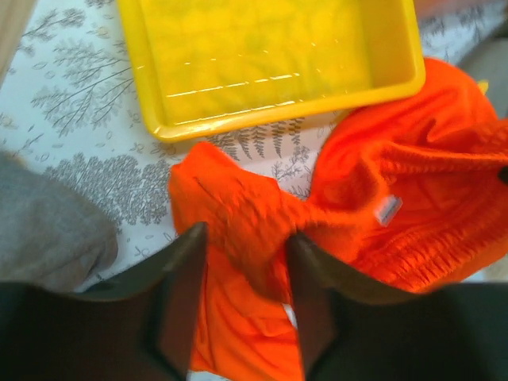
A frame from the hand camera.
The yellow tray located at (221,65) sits 21.1 centimeters from the gripper's fingertips.
